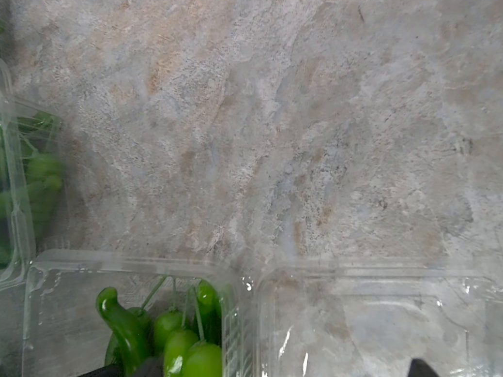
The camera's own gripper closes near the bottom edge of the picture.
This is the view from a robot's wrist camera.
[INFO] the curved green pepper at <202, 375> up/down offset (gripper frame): 7 centimetres down
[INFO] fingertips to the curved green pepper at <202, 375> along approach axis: 5 centimetres
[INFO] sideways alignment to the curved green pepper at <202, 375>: 5 centimetres to the left
